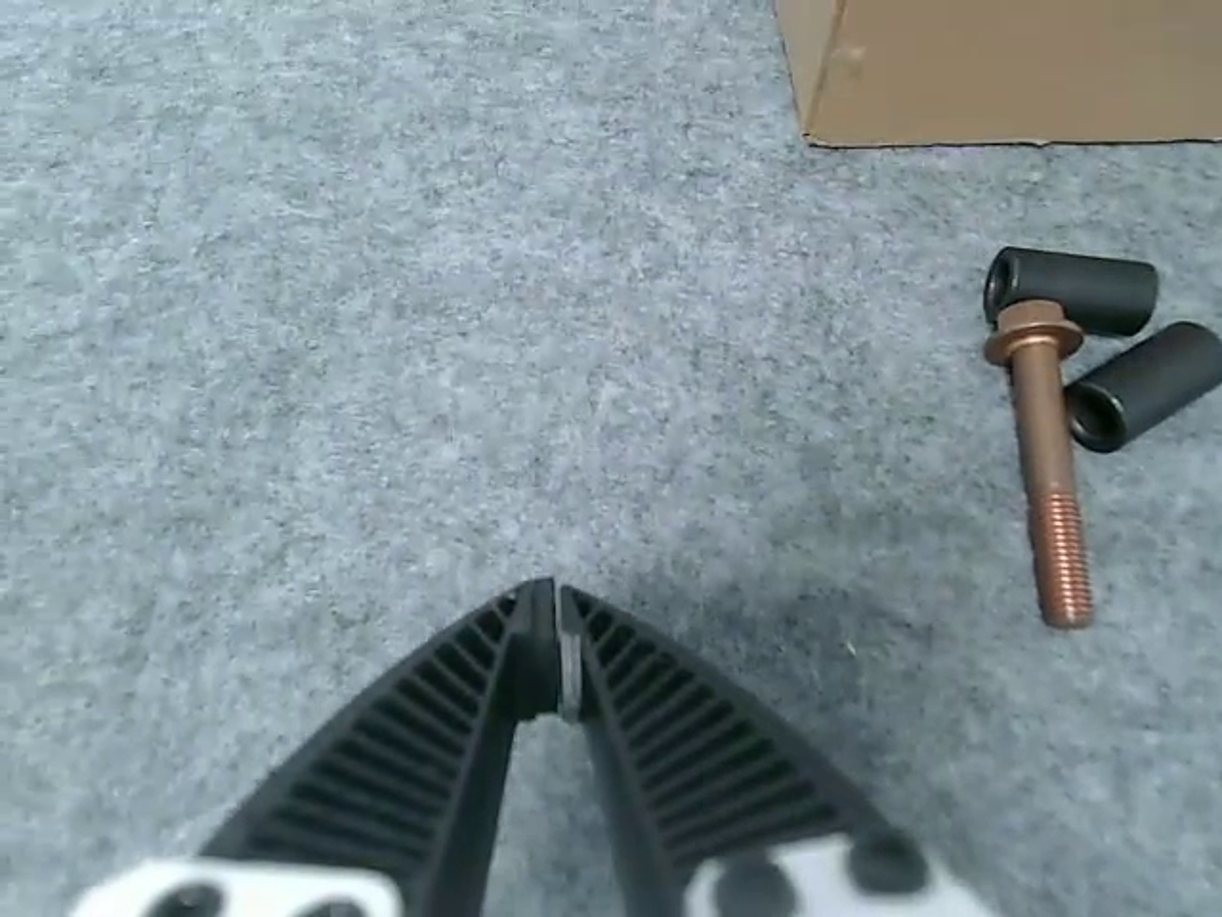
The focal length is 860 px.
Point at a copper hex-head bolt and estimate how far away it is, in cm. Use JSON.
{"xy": [1033, 339], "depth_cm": 20.0}
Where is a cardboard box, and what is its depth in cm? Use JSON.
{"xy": [888, 71], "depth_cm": 22.2}
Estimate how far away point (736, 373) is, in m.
0.209
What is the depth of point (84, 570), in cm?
18.3
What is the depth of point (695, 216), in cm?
23.3
